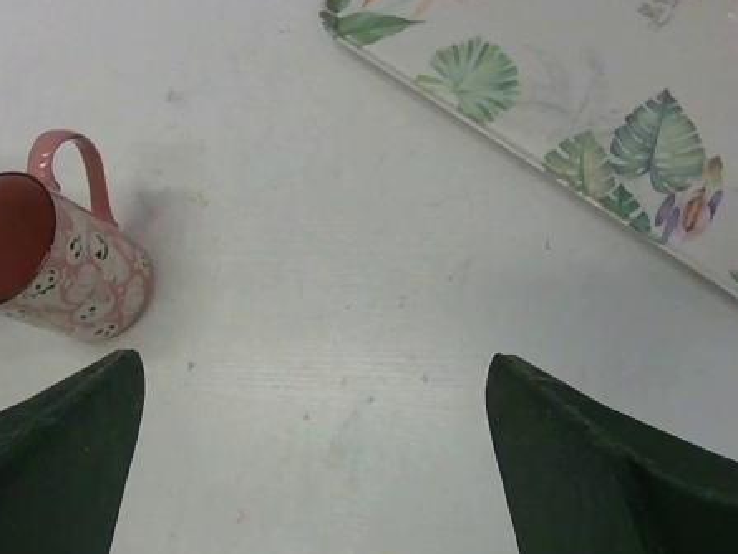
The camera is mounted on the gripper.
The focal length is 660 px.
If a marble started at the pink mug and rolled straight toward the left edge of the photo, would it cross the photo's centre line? no
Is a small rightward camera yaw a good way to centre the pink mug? no
